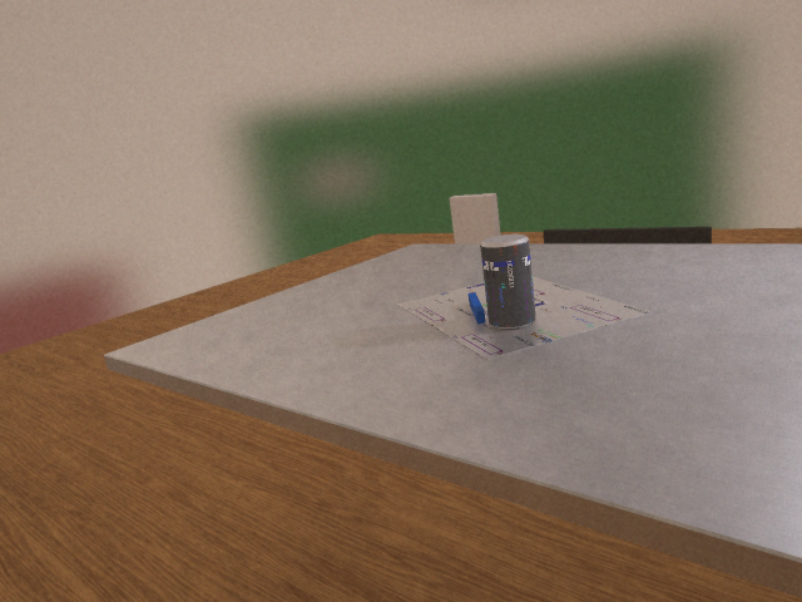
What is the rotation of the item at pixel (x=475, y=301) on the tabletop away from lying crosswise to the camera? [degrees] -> 90
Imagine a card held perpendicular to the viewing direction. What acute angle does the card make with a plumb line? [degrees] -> 15
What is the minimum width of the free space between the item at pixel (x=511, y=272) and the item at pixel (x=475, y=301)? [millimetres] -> 7
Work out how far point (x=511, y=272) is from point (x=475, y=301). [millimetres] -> 127
